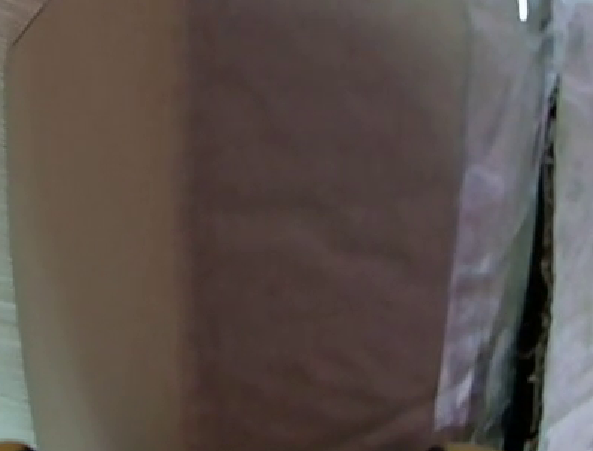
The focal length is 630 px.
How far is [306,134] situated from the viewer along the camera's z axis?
0.07m

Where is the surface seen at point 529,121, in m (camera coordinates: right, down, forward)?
(0.037, -0.015, 0.091)

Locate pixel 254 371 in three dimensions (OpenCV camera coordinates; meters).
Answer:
(-0.005, 0.018, 0.077)

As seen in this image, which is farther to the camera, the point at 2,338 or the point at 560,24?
the point at 2,338

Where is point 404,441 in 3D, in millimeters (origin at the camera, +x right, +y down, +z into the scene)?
(17, 34, 92)

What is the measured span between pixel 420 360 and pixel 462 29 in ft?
0.16

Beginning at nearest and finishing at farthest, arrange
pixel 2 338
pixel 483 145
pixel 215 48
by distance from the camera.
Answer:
pixel 215 48
pixel 483 145
pixel 2 338

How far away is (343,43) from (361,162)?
0.049ft

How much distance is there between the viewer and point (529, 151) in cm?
9.2

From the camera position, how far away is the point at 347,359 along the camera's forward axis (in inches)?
3.30

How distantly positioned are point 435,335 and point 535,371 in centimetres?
2.7

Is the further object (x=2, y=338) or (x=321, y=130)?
(x=2, y=338)

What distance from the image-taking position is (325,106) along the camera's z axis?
7.5cm

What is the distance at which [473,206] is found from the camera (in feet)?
0.29

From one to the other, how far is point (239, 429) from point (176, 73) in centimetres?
4.5

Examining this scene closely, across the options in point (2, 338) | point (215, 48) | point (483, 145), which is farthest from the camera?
point (2, 338)

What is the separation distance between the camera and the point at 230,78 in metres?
0.07

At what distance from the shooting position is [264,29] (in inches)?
2.72

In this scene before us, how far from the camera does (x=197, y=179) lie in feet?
0.23

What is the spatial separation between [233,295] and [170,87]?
0.084ft

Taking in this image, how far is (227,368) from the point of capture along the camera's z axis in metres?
0.08
